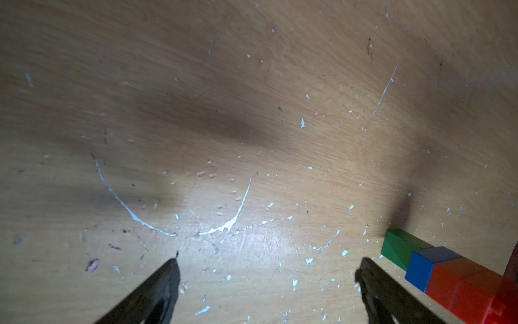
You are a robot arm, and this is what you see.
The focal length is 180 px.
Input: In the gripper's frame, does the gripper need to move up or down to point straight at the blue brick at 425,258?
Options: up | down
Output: down
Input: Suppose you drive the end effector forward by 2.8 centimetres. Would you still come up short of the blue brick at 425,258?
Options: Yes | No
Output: Yes
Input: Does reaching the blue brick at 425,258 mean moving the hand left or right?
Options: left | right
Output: right
